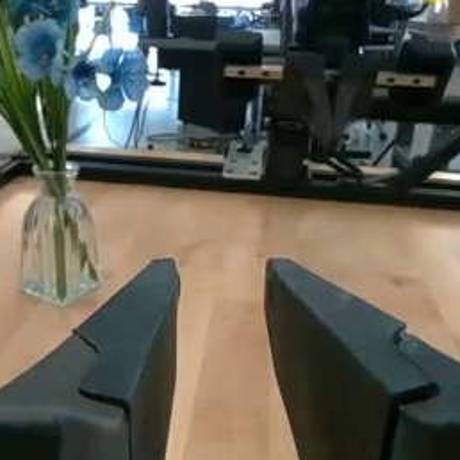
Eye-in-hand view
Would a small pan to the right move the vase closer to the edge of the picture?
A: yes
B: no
A
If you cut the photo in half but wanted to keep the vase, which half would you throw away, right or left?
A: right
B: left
A
